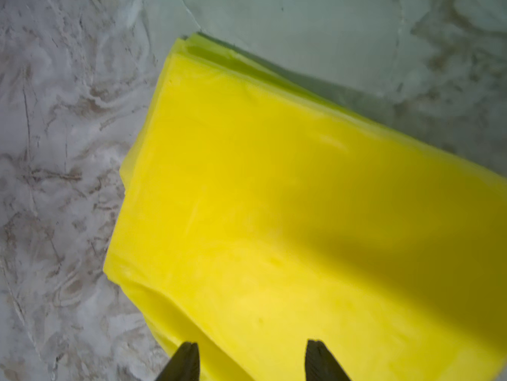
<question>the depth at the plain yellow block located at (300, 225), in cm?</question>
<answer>about 14.2 centimetres</answer>
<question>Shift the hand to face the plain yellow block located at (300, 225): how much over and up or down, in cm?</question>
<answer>2.5 centimetres right, 1.7 centimetres up</answer>
